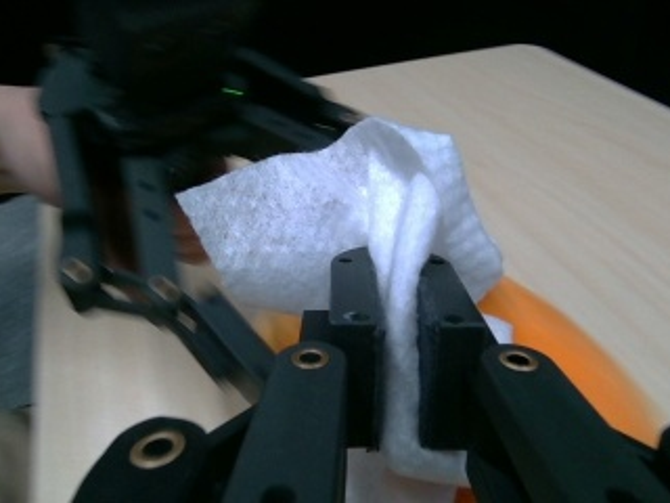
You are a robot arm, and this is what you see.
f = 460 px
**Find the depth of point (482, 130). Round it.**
approx. 43 centimeters

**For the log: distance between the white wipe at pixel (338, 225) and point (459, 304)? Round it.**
approx. 4 centimeters

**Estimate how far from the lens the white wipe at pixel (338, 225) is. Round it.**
approx. 11 centimeters

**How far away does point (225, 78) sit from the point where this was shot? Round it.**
approx. 19 centimeters

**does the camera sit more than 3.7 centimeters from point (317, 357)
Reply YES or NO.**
YES

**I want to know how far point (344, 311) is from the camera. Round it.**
approx. 8 centimeters

